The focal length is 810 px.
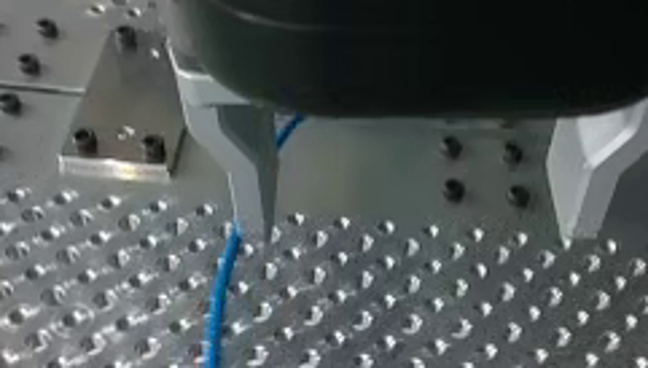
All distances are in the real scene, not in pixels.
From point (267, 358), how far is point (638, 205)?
19.1 cm

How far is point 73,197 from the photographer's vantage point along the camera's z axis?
360 mm

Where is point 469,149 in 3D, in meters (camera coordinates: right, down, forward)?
(0.071, -0.017, 0.397)

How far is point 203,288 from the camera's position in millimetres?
330

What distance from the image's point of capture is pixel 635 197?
0.382m

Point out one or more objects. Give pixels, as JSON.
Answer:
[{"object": "cable", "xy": [216, 363]}]

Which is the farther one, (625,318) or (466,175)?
(466,175)

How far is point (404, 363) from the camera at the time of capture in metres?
0.312

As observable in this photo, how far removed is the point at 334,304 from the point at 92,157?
0.427 feet

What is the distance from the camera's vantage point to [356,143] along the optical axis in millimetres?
395

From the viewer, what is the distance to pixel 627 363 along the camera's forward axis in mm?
318

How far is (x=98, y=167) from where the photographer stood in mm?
371

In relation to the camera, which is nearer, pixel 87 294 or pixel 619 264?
pixel 87 294

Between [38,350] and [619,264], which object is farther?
[619,264]

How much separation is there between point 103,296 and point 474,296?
14.9 cm

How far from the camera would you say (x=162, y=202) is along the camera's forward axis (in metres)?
0.361

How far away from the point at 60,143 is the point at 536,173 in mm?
224

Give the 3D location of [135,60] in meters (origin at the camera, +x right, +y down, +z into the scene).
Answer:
(-0.095, -0.063, 0.418)
